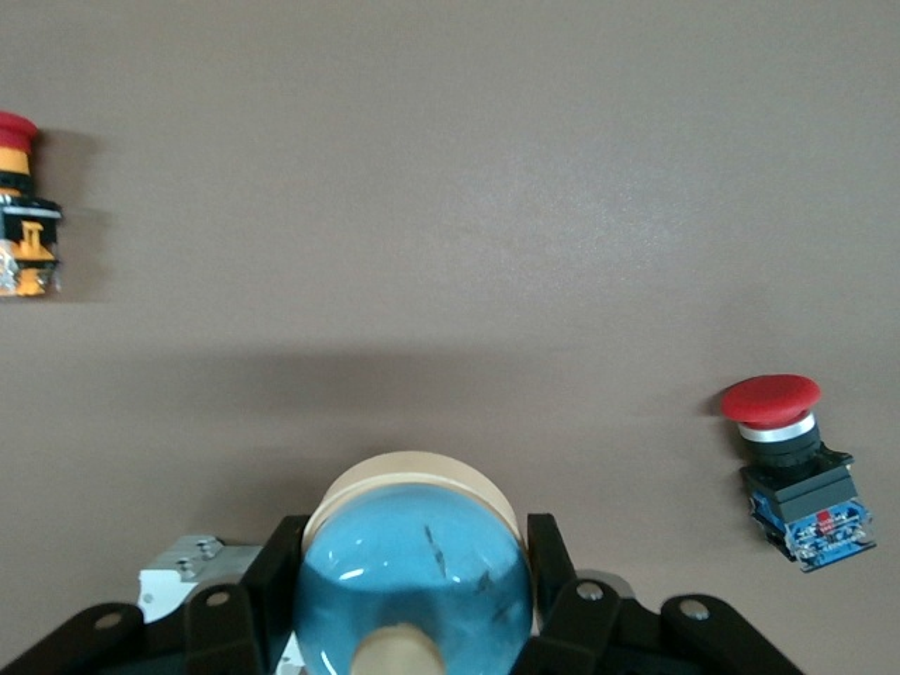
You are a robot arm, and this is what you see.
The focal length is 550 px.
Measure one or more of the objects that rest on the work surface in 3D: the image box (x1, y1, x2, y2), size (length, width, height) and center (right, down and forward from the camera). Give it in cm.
red emergency stop button: [721, 374, 821, 429], [3.6, 1.7, 3.3], [13.5, 2.7, 23.4] cm

